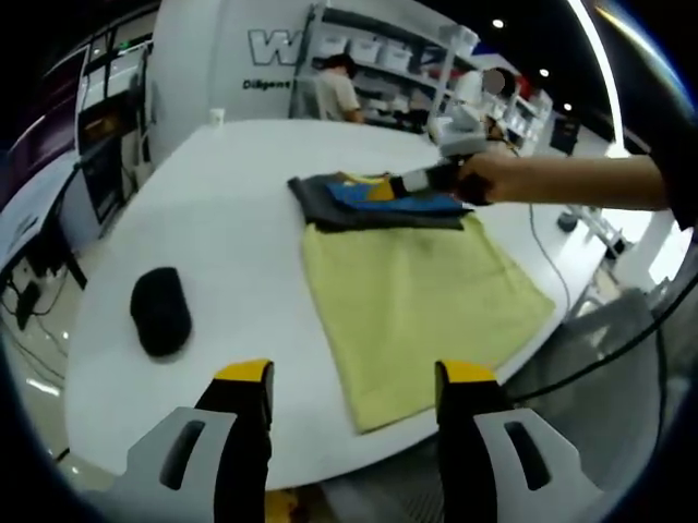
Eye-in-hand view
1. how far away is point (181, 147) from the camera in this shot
~52.4 centimetres
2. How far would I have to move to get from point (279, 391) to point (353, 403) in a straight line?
~6.0 centimetres
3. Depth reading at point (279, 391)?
~15.9 centimetres
